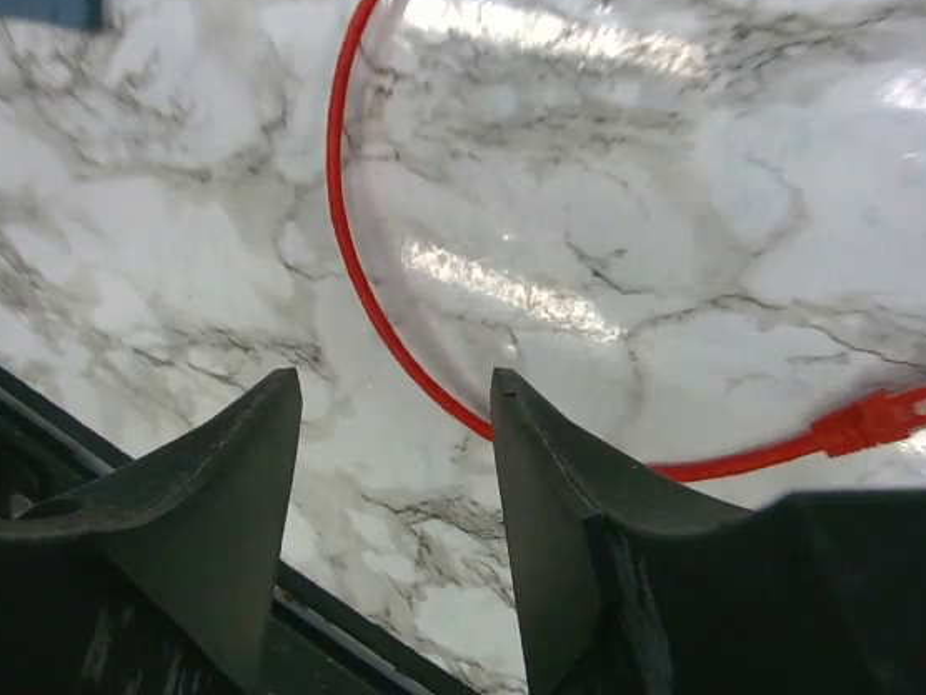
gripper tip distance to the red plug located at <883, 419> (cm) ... 13.6
